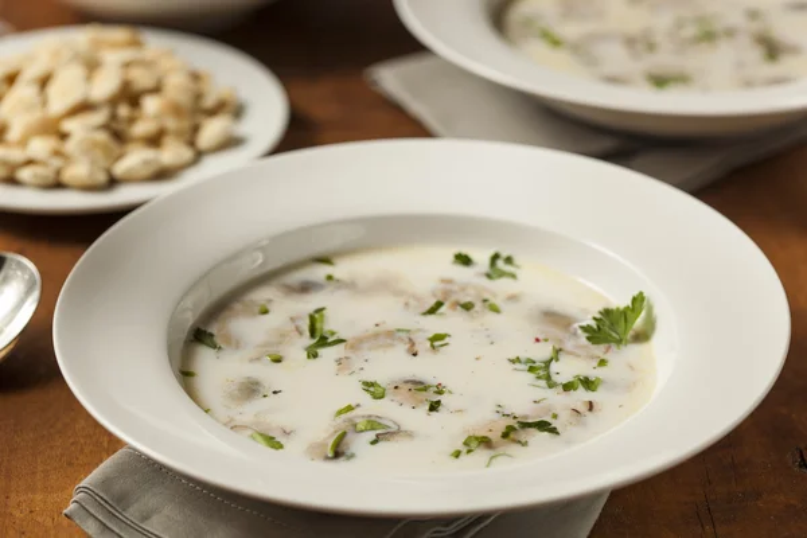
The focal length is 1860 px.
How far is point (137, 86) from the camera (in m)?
0.837
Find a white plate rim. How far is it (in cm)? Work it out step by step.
Position in the image: (435, 505)
Edges: (63, 370), (784, 338)
Apparent span = sqrt((784 - 63)^2 + (370 - 338)^2) = 722 px
Actual span ≈ 21.1 cm
Depth = focal length * actual span / apparent span = 1860 * 21.1 / 722 = 54.4 cm
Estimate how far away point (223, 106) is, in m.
0.868
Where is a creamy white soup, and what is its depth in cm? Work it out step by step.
Position in the image: (423, 359)
Edges: (184, 363), (652, 359)
Apparent span = sqrt((652 - 184)^2 + (363 - 359)^2) = 468 px
Actual span ≈ 16.3 cm
Depth = focal length * actual span / apparent span = 1860 * 16.3 / 468 = 64.8 cm
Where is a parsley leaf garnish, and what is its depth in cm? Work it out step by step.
Position in the image: (615, 323)
Edges: (589, 340), (643, 303)
Apparent span = sqrt((643 - 589)^2 + (340 - 303)^2) = 65 px
Actual span ≈ 2.3 cm
Depth = focal length * actual span / apparent span = 1860 * 2.3 / 65 = 65.8 cm
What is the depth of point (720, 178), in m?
0.840
